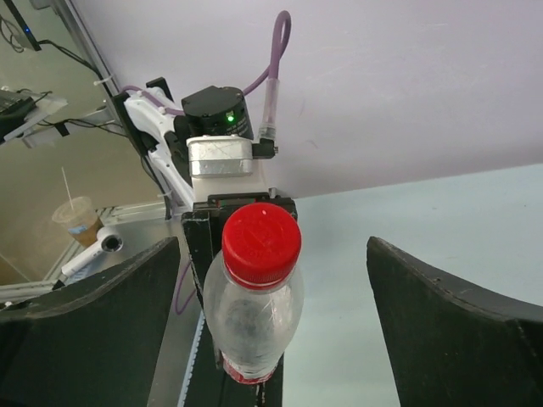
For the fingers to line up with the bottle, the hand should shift 8 millimetres left.
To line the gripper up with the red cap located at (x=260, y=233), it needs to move 5 millimetres left.
